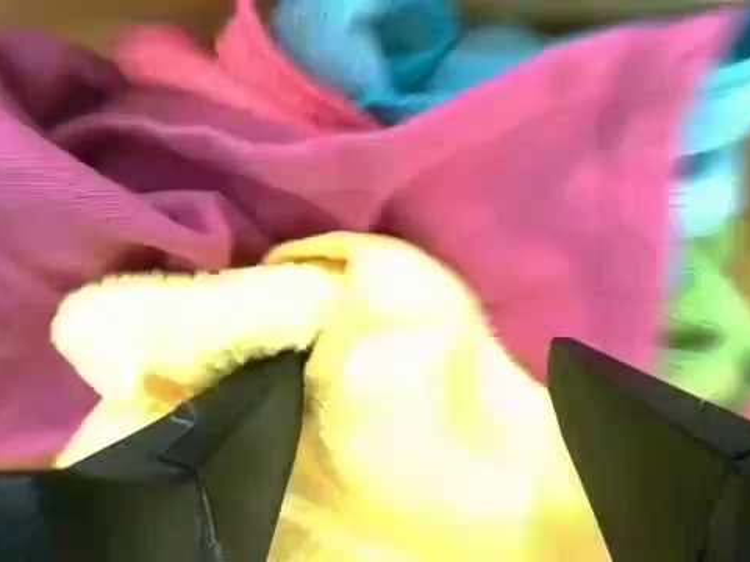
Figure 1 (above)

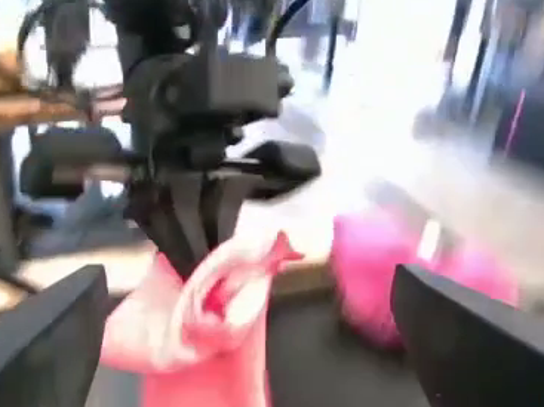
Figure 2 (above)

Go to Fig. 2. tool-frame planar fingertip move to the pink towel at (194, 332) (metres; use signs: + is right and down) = (-0.02, +0.10)
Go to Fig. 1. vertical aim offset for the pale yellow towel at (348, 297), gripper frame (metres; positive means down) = -0.02
